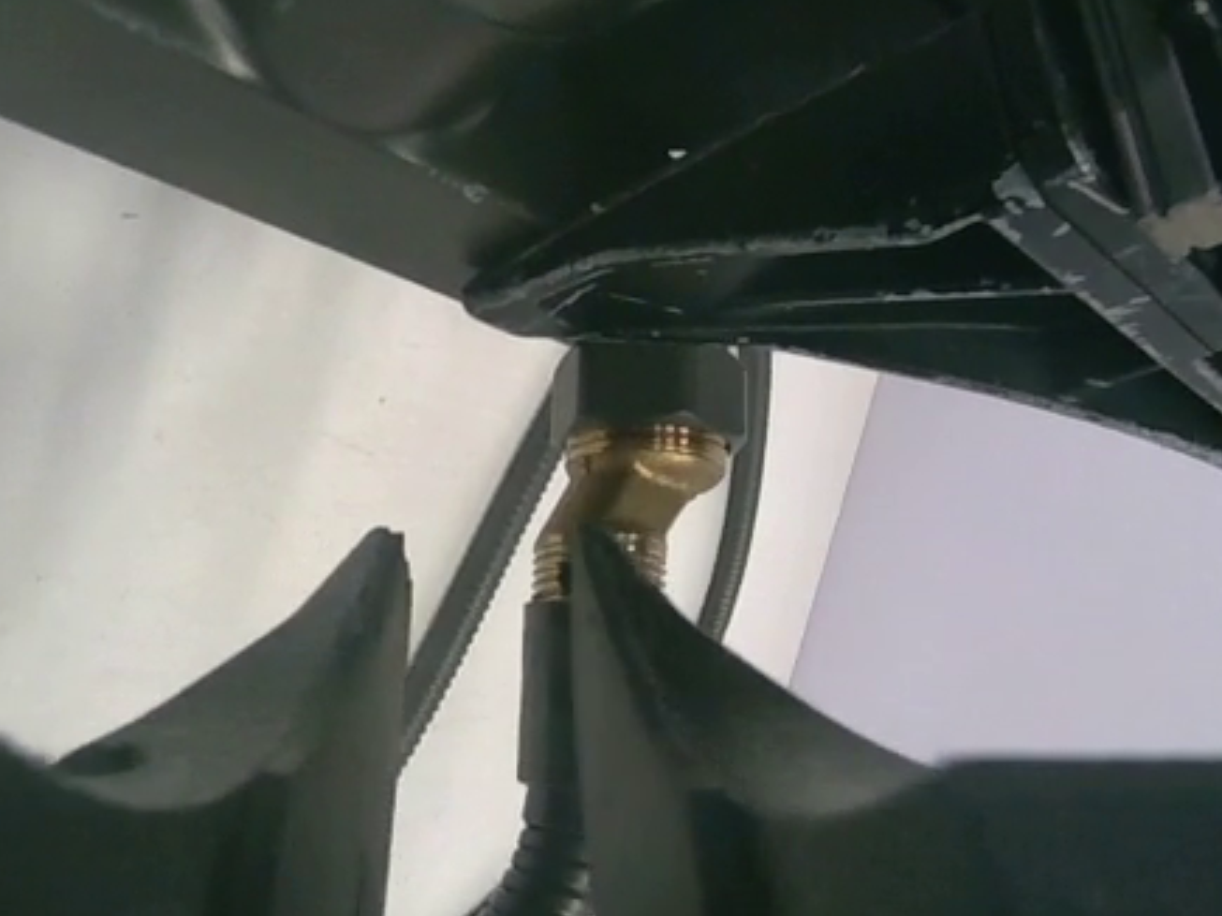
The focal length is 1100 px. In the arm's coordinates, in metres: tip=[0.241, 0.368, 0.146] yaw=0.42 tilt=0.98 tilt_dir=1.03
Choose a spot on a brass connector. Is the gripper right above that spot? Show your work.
Brass connector: at (636, 481)
Spot straight below the gripper: (8, 357)
Offset right in the picture: about 0.023 m
Offset up in the picture: about 0.004 m
Picture right, in the arm's axes = (cos(yaw), sin(yaw)) = (cos(0.42), sin(0.42)) = (0.913, 0.408)
Picture up, in the arm's axes = (-sin(yaw), cos(yaw)) = (-0.408, 0.913)
Move = offset right * picture right + offset up * picture up = 0.023 * (0.913, 0.408) + 0.004 * (-0.408, 0.913) = (0.019, 0.013) m
Goal = tip + move = (0.241, 0.368) + (0.019, 0.013) = (0.260, 0.381) m
Length of the move = sqrt(0.019^2 + 0.013^2) = 0.023 m
Lined up (within 0.02 m)? 0.023 >= 0.02, so no
